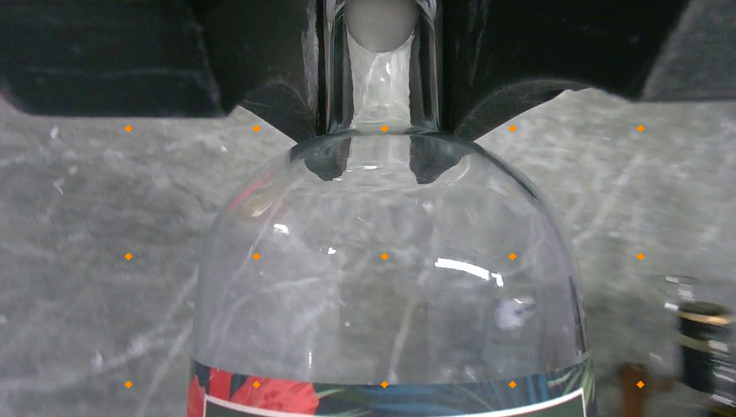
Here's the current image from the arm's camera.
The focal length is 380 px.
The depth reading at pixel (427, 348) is 66 mm.
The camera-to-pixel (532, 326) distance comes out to 73 mm.
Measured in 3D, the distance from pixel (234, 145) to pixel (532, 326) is 298 mm.
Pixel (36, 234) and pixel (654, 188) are 595 mm apart.
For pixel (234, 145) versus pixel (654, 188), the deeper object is pixel (654, 188).
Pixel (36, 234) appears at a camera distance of 298 mm.
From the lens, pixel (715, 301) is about 434 mm away.
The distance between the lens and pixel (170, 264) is 319 mm.
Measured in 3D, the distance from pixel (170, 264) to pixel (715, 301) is 589 mm.
